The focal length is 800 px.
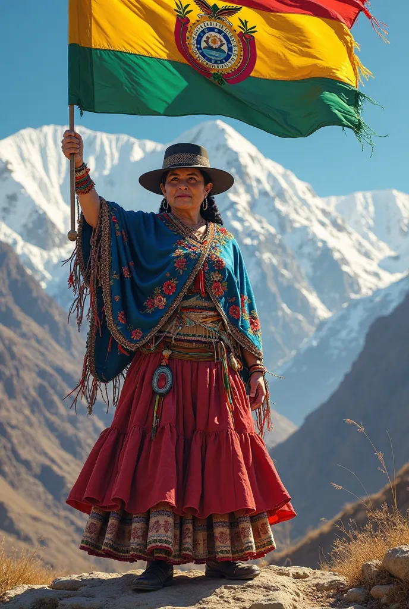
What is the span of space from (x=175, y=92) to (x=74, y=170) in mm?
1094

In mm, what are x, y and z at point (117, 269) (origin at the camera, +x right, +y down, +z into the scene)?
(-532, -212, 4891)

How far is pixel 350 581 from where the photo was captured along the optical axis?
485 cm

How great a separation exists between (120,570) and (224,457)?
67.4 metres

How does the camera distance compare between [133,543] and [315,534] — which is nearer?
[133,543]

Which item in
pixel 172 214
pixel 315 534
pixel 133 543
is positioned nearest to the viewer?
pixel 133 543

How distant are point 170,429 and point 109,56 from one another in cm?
247

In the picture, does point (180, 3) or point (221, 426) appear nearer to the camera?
point (221, 426)

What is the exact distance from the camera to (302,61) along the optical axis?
227 inches

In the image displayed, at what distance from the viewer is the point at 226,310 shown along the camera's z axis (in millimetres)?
5051

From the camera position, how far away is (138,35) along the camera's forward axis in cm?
536

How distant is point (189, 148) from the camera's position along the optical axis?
5086mm

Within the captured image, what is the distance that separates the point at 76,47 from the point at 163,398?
7.68ft

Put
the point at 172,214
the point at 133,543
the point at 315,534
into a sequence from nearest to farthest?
the point at 133,543, the point at 172,214, the point at 315,534

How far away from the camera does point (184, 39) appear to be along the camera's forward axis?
18.0 feet

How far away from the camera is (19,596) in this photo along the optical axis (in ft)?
15.5

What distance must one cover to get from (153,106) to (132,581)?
3.00 metres

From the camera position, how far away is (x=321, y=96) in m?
5.64

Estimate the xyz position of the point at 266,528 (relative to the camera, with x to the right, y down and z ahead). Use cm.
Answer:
(36, 129, 461)

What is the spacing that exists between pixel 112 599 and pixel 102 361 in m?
1.41

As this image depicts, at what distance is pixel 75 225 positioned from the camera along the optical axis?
15.3 ft

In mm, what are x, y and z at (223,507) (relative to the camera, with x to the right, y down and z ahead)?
(108, 1127, 4457)

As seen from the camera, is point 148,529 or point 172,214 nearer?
point 148,529
